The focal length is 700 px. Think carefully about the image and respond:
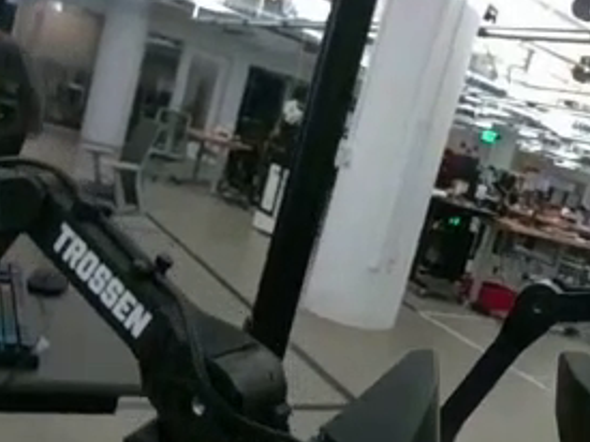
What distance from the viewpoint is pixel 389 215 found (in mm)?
4760

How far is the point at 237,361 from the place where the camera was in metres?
0.466

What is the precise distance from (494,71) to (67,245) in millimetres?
5649

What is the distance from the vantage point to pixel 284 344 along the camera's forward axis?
0.741 metres

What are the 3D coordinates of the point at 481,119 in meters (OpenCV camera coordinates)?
(1.594, -0.878, 5.820)

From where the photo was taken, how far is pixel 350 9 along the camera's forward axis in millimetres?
699

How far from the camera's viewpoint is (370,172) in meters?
4.818

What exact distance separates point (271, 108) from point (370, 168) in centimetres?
136.9

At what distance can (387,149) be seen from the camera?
477.3 cm

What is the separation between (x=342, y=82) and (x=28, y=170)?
304 mm

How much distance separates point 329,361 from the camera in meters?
4.207

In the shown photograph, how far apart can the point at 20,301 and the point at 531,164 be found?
519.6 cm

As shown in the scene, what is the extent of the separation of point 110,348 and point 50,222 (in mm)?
704

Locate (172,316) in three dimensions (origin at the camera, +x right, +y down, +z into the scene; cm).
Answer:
(-7.6, 6.2, 46.7)

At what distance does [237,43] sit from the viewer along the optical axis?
5.788 meters

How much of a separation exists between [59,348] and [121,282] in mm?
711

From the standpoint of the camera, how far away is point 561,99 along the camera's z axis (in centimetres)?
558.3

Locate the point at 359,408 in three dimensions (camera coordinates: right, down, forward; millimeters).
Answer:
(8, 22, 82)
